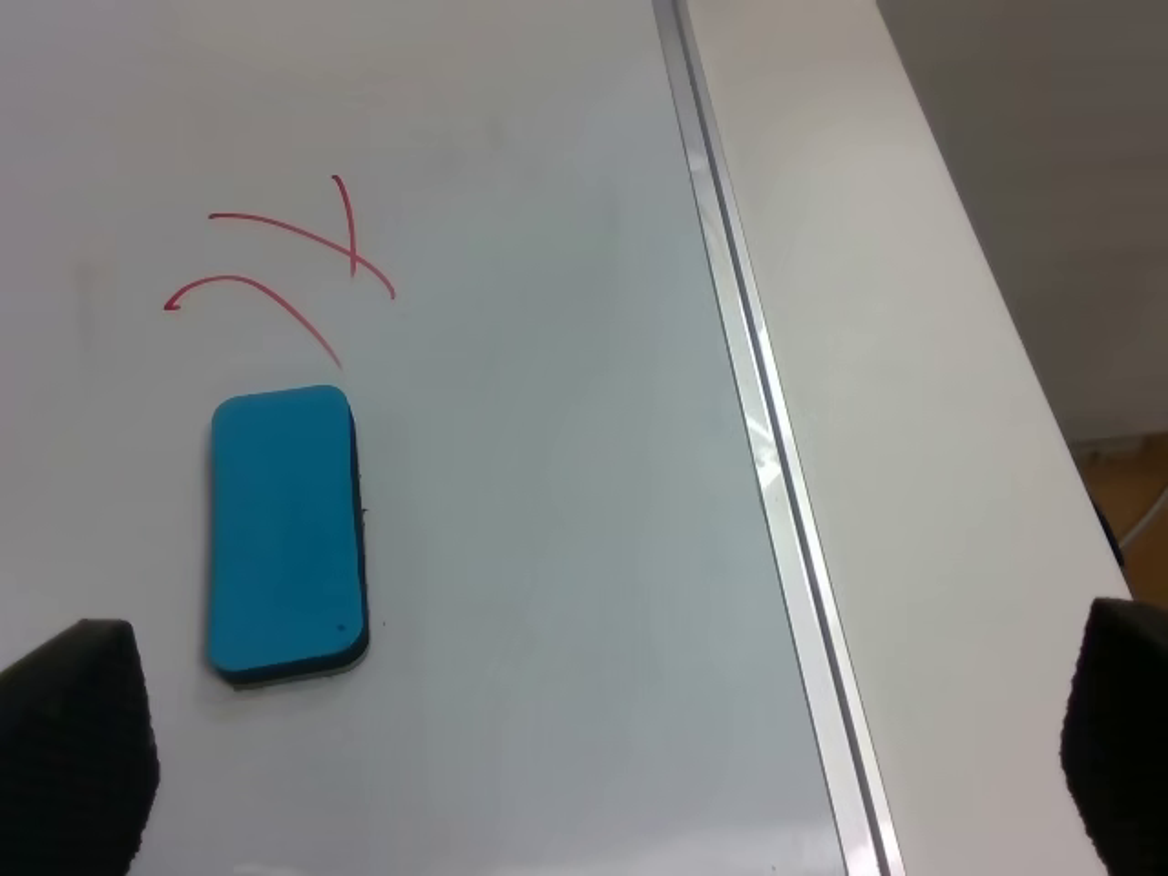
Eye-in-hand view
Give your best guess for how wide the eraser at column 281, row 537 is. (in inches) About 2.1 inches.
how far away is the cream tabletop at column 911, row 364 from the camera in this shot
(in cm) I'd say 48.7 centimeters.
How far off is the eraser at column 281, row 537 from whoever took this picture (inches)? Estimated at 15.6 inches.
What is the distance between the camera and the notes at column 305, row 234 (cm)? That's 52.6 centimeters.
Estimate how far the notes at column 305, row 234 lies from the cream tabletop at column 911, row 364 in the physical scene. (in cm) Around 28.4 centimeters.
